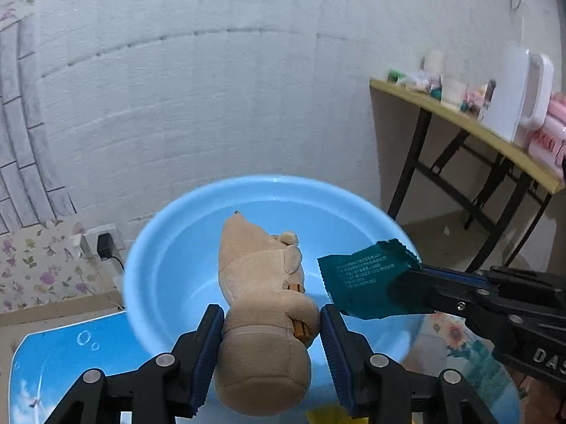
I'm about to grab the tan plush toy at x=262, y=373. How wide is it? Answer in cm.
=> Approximately 4.2 centimeters
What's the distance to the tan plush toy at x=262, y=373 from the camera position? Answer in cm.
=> Approximately 8.8 centimeters
